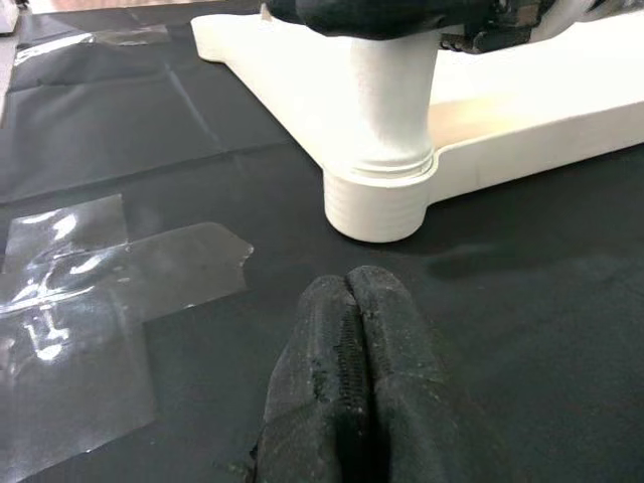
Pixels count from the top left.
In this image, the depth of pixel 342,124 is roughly 17.8 cm.
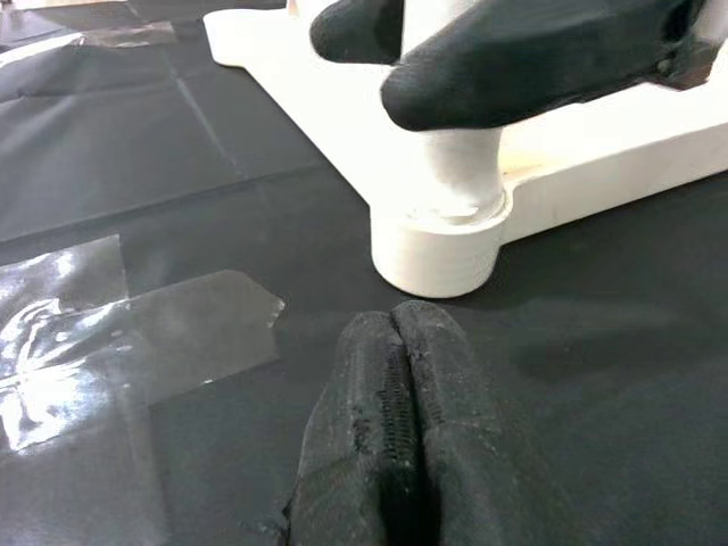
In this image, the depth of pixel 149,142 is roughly 28.0 cm.
